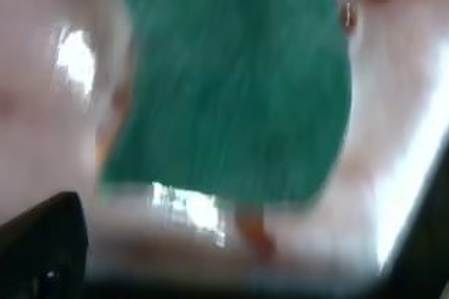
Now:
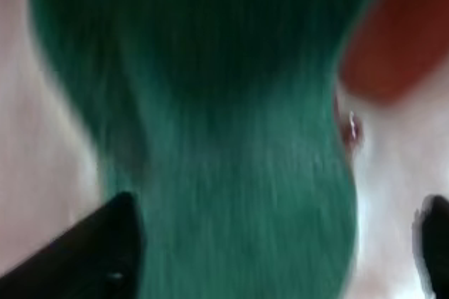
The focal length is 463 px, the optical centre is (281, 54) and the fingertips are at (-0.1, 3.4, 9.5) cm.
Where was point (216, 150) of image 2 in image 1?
[241, 17]
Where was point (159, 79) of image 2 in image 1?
out of view
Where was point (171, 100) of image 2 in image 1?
out of view
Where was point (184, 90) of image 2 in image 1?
out of view
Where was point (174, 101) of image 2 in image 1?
out of view
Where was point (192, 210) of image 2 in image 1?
[218, 68]
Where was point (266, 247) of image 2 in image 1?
[277, 107]
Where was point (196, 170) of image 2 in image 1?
[224, 32]
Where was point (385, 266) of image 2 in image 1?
[369, 152]
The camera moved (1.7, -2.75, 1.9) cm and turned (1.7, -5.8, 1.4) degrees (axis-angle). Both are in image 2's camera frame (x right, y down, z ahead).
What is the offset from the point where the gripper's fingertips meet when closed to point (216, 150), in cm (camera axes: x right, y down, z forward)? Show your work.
Match in image 1: (241, 17)
Lens distortion: small
Without the rotation = (241, 17) rotated by (-1.7, 5.8, -1.4) degrees = (287, 31)
Disparity in y = 31 − 150 = -119 px
Pixels from centre = 31 − 54 = -23 px
Depth = (focal length × move down − pixels from centre × move ahead) ÷ disparity = (463 × (-2.75) − (-23) × 1.9) ÷ (-119) = (-1273.25 − (-43.7)) ÷ (-119) = -1229.55 ÷ (-119) = 10.3 cm
Right of the camera = (x − centre x) × depth ÷ focal length = (216 − 281) × 10.3 ÷ 463 = -1.4 cm
Down from the camera = (y − centre y) × depth ÷ focal length = (150 − 54) × 10.3 ÷ 463 = 2.1 cm
Offset = (right, down, depth) − fingertips = (-1.4, 2.1, 10.3) − (-0.1, 3.4, 9.5) = (-1.3, -1.3, 0.8) cm
Between the fingers? maybe
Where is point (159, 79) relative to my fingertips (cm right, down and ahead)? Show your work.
Match in image 1: out of view, so can't triangulate
Depth ≈ 9.9 cm
Right of the camera = (x − centre x) × depth ÷ focal length = (159 − 281) × 9.9 ÷ 463 = -2.6 cm
Down from the camera = (y − centre y) × depth ÷ focal length = (79 − 54) × 9.9 ÷ 463 = 0.5 cm
Offset = (right, down, depth) − fingertips = (-2.6, 0.5, 9.9) − (-0.1, 3.4, 9.5) = (-2.5, -2.9, 0.4) cm
Between the fingers? no
